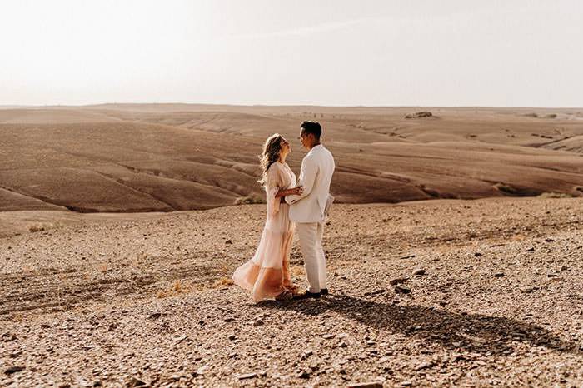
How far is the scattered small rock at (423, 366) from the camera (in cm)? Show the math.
Endpoints: (414, 368), (432, 364)
True span ≈ 16.7 cm
Span in pixels = √((432 - 414)² + (368 - 364)²) = 18 px
Focal length ≈ 690 px
Depth = focal length × true span / span in pixels = 690 × 16.7 / 18 = 640.2 cm
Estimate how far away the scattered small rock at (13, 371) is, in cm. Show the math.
Endpoints: (3, 373), (24, 366)
True span ≈ 21.2 cm
Span in pixels = √((24 - 3)² + (373 - 366)²) = 22 px
Depth = focal length × true span / span in pixels = 690 × 21.2 / 22 = 664.9 cm
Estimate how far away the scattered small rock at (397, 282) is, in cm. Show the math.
Endpoints: (389, 283), (408, 279)
True span ≈ 27.9 cm
Span in pixels = √((408 - 389)² + (283 - 279)²) = 19 px
Depth = focal length × true span / span in pixels = 690 × 27.9 / 19 = 1013.2 cm
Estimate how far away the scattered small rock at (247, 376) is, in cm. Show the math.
Endpoints: (238, 377), (257, 374)
True span ≈ 17.1 cm
Span in pixels = √((257 - 238)² + (377 - 374)²) = 19 px
Depth = focal length × true span / span in pixels = 690 × 17.1 / 19 = 621.0 cm
